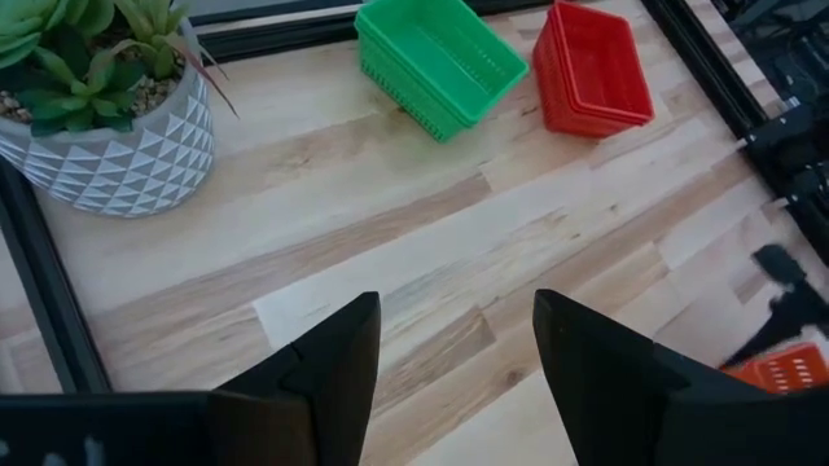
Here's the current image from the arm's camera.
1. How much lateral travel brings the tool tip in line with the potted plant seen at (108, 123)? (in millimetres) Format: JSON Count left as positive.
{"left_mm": 185}
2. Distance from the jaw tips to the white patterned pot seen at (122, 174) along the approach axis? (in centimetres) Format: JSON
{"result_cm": 16.7}
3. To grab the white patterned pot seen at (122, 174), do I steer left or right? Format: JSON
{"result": "left"}
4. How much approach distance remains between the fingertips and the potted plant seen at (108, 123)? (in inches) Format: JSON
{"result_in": 5.7}
